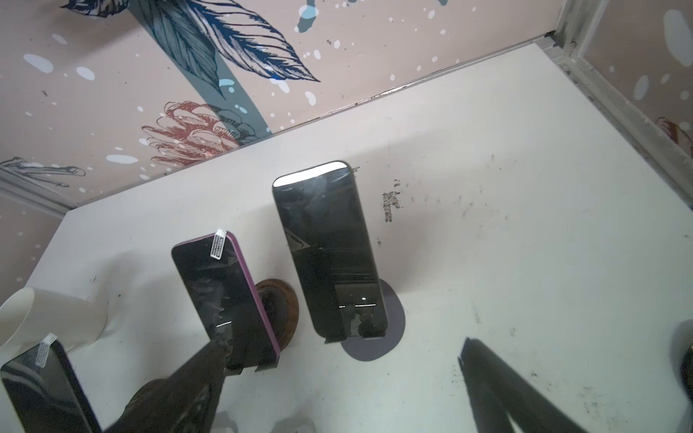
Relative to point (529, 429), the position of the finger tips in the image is higher.
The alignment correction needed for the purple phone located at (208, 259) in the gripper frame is 5.3 in left and 2.4 in down.
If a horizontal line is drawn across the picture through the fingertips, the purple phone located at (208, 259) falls above it.
